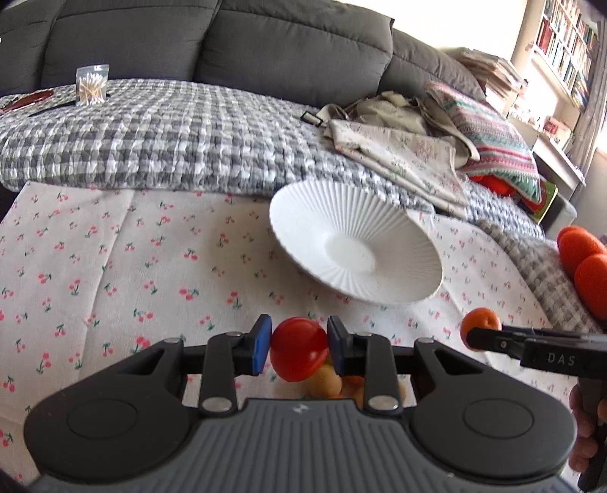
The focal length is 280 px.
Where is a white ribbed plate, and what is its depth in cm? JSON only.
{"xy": [353, 240], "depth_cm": 36.0}
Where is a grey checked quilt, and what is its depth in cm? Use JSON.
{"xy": [156, 134], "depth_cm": 32.9}
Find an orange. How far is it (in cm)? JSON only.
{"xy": [481, 317], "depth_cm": 20.3}
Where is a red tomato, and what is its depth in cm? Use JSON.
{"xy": [298, 344], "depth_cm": 13.7}
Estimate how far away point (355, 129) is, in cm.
58.4
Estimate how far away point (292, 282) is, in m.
0.277
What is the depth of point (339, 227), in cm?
36.5
